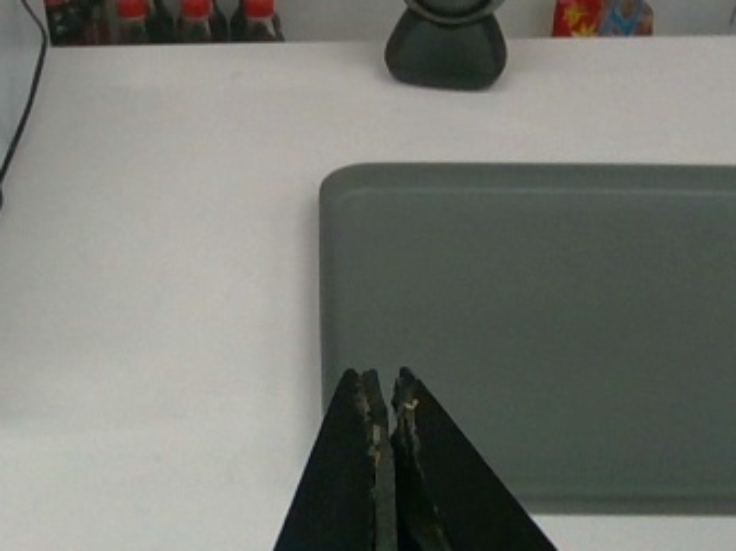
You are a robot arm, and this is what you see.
How far into the scene is the surface at (166, 389), counting from the camera? Tell me briefly. The depth at the surface at (166, 389) is 41.7 cm.
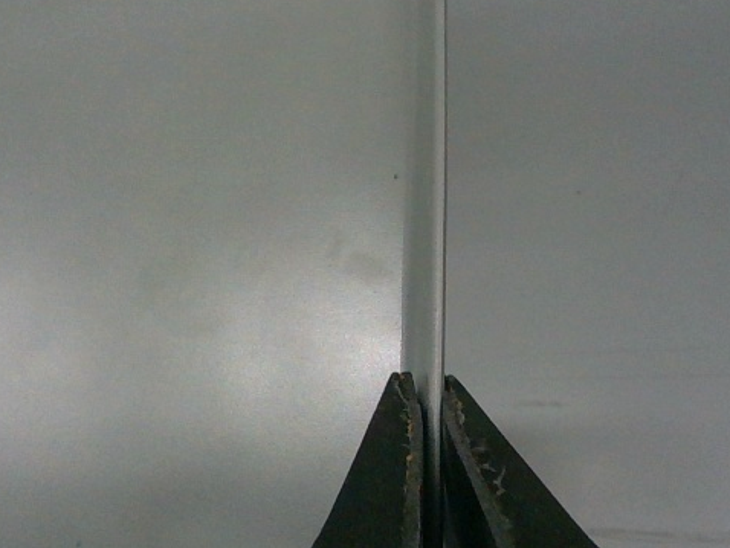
How far into the scene is the surface at (229, 217), counting from the camera? Tell me briefly. The depth at the surface at (229, 217) is 13.0 cm.
